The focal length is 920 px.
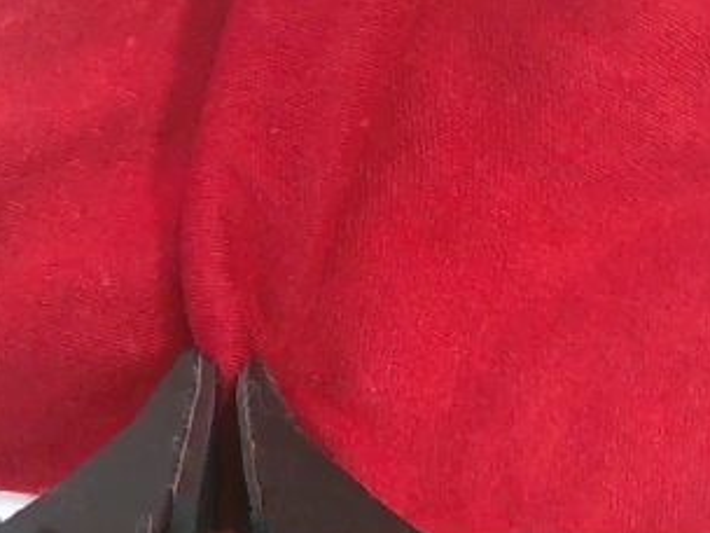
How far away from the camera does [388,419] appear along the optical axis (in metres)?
0.141

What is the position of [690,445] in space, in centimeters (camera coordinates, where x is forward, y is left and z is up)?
(15.2, -5.2, -2.8)

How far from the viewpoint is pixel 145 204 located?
0.451 feet

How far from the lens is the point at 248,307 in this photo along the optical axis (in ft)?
0.447

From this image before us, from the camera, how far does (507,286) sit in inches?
5.81

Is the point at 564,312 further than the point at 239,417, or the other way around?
the point at 564,312

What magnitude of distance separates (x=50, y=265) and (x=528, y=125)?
0.254 feet

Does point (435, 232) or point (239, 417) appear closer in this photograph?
point (239, 417)

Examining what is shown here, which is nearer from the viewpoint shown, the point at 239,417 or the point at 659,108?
the point at 239,417

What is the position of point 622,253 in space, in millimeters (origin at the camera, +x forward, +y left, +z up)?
(153, -42, 2)

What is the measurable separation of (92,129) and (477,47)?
0.203 feet

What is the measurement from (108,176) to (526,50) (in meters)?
0.069

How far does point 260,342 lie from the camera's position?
0.449ft

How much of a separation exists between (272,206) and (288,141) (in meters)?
0.010

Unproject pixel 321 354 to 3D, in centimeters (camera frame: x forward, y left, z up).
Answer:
(13.9, 0.5, -1.3)

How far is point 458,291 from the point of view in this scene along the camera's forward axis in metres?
0.145

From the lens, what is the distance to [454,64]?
148 millimetres

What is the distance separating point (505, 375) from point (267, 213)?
0.148 feet

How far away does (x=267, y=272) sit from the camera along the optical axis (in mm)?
137

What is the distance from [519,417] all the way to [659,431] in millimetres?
23

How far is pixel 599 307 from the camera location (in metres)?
0.152
